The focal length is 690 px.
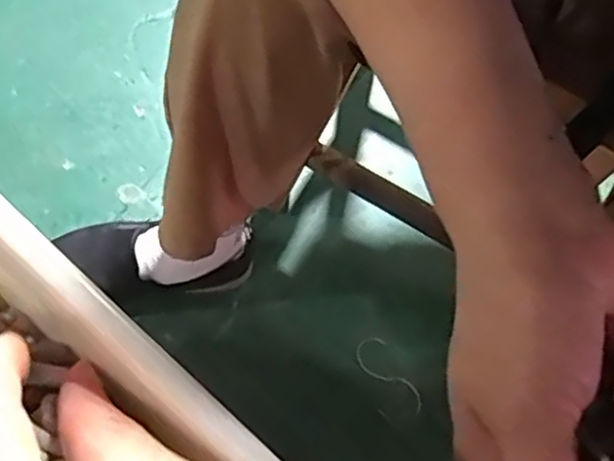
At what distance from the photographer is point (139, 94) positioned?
0.808 meters

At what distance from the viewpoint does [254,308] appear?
738 millimetres

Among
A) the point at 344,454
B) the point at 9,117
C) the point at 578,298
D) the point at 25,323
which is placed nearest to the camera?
the point at 25,323

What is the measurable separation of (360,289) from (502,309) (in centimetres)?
55.2

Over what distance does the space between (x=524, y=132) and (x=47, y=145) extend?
644mm

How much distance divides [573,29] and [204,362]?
0.440 metres

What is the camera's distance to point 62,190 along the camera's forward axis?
75.1 centimetres

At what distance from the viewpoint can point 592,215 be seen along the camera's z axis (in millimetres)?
239

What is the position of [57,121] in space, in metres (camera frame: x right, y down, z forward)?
(-0.294, -0.130, 0.780)

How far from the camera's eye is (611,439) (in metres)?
0.235

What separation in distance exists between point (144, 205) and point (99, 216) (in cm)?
5.2

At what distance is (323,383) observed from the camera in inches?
28.61

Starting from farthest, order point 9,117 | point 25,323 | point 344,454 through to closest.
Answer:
1. point 9,117
2. point 344,454
3. point 25,323

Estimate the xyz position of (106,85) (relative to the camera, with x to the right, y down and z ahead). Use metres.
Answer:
(-0.242, -0.176, 0.806)

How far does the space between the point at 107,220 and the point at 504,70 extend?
0.575 meters

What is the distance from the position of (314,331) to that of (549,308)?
541 mm

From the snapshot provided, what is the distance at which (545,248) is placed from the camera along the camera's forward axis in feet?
0.741

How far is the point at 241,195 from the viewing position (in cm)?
55.1

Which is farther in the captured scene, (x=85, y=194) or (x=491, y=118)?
(x=85, y=194)

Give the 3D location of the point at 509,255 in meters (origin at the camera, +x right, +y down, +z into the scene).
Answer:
(0.061, 0.008, 0.226)

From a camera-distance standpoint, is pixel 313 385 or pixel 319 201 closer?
pixel 313 385

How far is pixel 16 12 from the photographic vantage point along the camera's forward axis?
815mm
